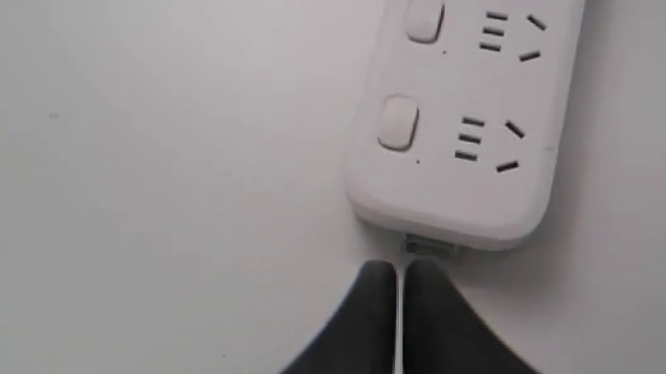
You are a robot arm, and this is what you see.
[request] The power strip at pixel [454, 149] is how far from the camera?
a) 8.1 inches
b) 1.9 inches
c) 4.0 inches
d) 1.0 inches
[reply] a
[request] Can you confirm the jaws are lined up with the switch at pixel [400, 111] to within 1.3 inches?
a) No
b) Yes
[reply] b
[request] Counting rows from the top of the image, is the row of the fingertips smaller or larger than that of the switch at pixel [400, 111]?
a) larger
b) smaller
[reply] a
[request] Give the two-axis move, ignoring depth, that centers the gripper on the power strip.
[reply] Right: 0.7 inches; up: 0.1 inches
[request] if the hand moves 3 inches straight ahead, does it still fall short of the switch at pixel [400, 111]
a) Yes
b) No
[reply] a
